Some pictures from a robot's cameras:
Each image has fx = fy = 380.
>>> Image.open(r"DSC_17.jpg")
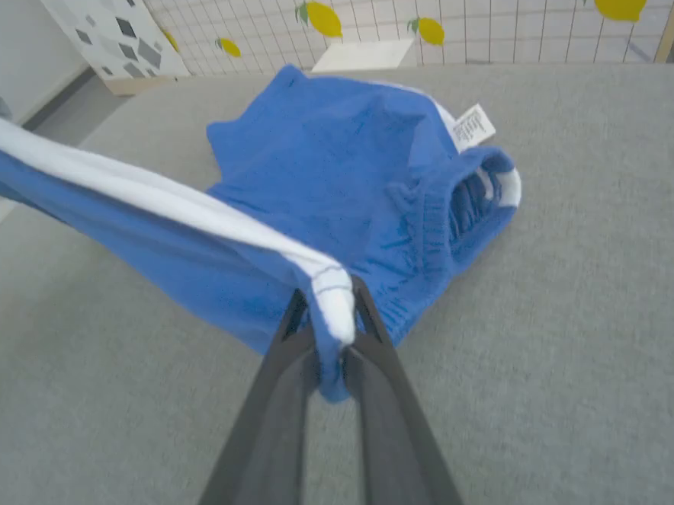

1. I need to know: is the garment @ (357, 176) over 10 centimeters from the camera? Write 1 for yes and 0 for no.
1
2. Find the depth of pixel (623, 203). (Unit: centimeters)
22.0 centimeters
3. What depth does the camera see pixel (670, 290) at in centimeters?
18.6 centimeters
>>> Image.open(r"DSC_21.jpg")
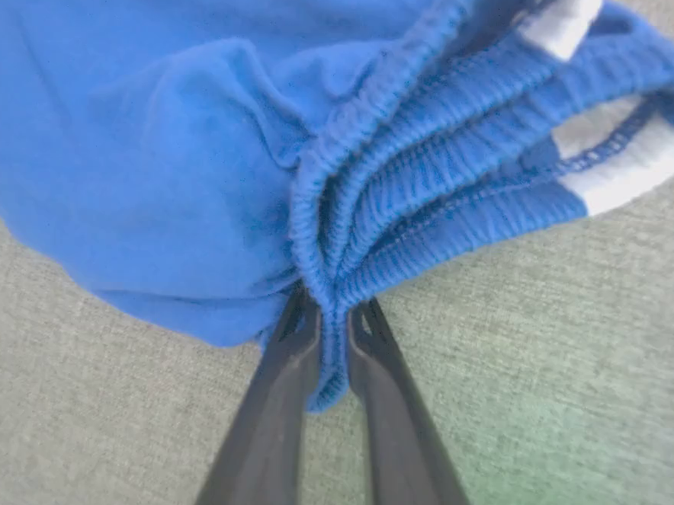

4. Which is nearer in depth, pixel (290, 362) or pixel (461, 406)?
pixel (290, 362)
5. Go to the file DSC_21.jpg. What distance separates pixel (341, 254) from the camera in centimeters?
9.2 centimeters
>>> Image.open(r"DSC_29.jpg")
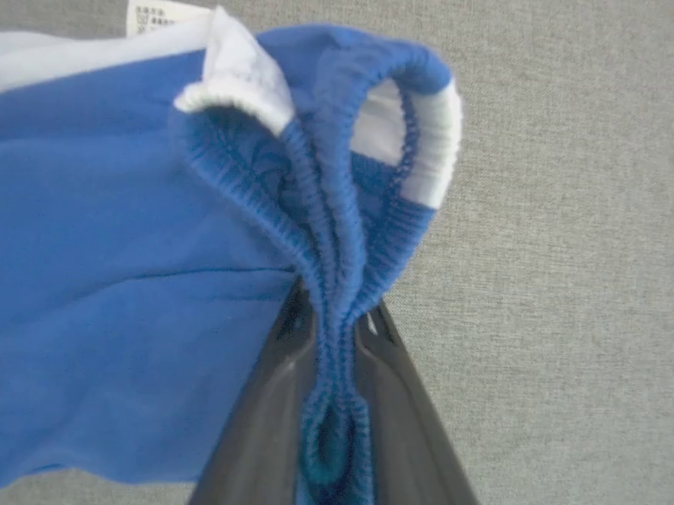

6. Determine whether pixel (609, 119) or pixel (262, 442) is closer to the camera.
pixel (262, 442)
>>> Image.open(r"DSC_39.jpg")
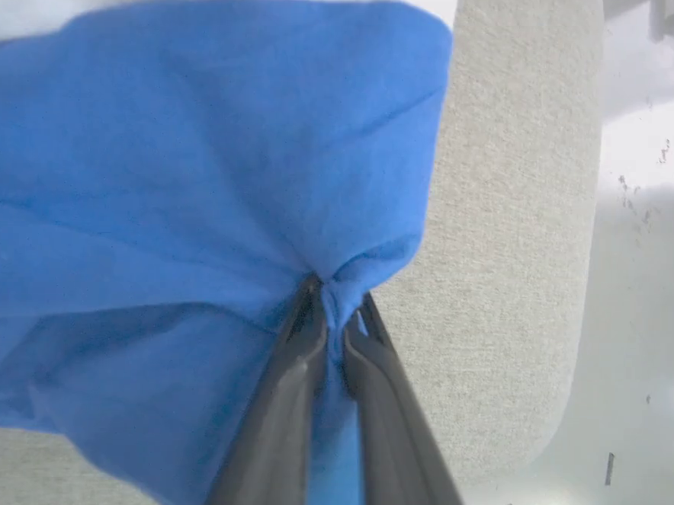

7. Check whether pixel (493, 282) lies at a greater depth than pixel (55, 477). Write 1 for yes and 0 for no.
1
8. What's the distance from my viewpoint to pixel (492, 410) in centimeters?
22.4 centimeters
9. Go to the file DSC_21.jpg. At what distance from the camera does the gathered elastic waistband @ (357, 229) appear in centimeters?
9.0 centimeters
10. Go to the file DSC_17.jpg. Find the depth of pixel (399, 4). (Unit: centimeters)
78.1 centimeters
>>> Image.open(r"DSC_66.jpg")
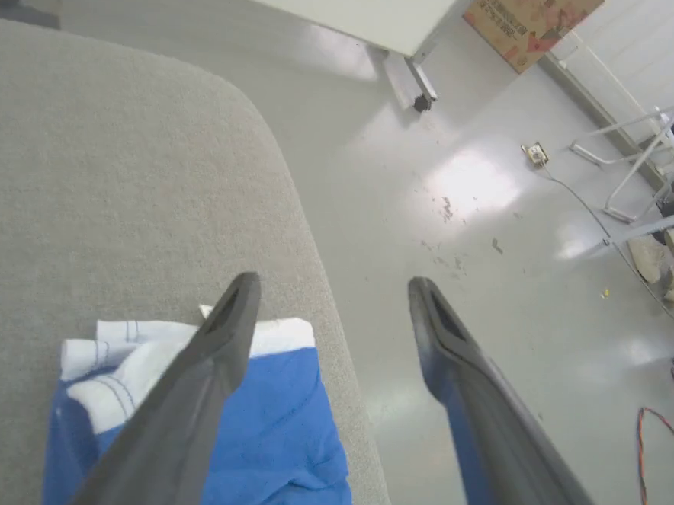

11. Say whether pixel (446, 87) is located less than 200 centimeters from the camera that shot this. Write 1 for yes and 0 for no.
1
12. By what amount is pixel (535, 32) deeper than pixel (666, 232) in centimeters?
62.1 centimeters
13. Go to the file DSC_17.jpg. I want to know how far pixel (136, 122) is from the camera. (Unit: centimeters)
49.1 centimeters
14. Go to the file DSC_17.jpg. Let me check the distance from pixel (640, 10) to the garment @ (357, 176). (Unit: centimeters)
70.4 centimeters
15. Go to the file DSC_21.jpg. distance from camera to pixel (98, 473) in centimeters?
11.5 centimeters
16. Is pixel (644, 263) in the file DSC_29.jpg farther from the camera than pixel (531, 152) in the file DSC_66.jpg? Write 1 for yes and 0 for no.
0
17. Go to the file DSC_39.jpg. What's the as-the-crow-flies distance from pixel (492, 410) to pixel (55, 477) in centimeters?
21.5 centimeters
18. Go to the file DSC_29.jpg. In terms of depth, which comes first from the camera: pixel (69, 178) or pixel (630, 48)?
pixel (69, 178)
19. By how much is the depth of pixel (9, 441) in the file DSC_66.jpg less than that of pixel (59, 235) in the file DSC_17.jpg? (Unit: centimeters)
21.8 centimeters
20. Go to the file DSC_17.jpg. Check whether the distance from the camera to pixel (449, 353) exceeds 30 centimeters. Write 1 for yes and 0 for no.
0
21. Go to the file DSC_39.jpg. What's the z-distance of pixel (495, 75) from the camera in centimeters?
21.8 centimeters
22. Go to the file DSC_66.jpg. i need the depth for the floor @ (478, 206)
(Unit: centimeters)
121.6 centimeters
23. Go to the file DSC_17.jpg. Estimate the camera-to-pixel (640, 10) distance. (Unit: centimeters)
62.6 centimeters
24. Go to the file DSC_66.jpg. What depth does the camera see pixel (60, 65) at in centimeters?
26.7 centimeters
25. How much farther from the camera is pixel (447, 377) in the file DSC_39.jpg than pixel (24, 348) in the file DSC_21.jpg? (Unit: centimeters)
9.2 centimeters
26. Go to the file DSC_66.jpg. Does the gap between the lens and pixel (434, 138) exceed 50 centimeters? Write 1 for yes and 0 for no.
1
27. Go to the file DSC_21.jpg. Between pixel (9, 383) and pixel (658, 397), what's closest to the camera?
pixel (658, 397)
